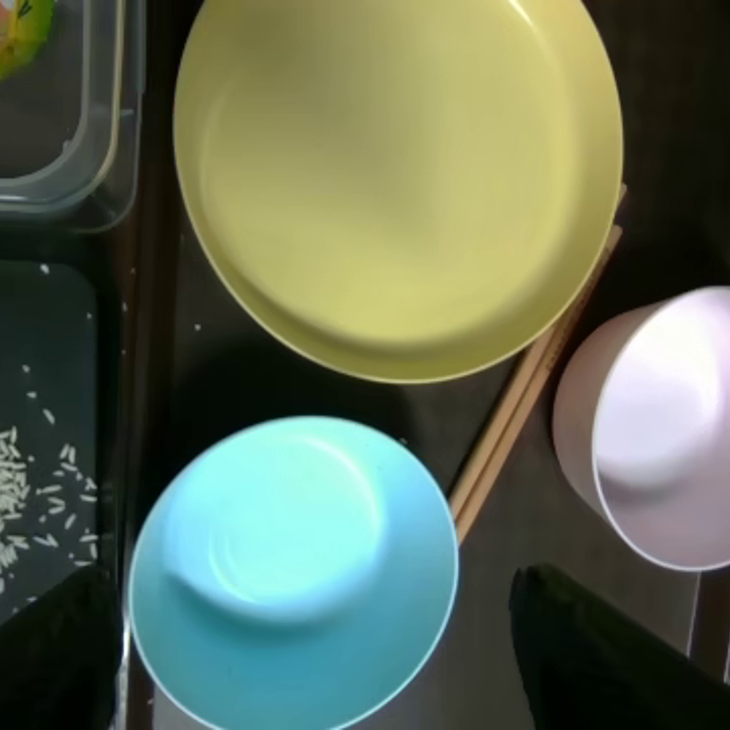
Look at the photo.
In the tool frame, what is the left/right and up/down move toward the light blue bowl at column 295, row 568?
In the gripper frame, pointing the fingers straight at the light blue bowl at column 295, row 568 calls for a shift of 0.6 centimeters to the left and 12.7 centimeters down.

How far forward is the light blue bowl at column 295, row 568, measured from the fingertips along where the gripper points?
Ignoring sideways offset, the light blue bowl at column 295, row 568 is ahead of the fingertips along the tool axis by 14.1 centimeters.

